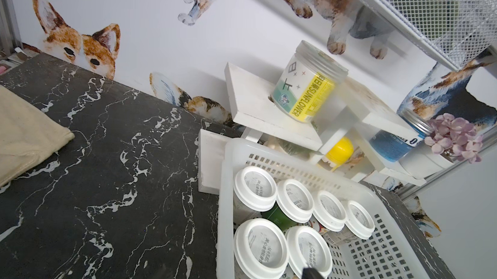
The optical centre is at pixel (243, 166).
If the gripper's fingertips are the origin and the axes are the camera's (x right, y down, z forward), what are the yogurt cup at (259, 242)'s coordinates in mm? [25, 37, 148]
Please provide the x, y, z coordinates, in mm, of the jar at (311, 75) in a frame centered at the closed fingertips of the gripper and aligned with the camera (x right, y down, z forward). [102, -168, 186]
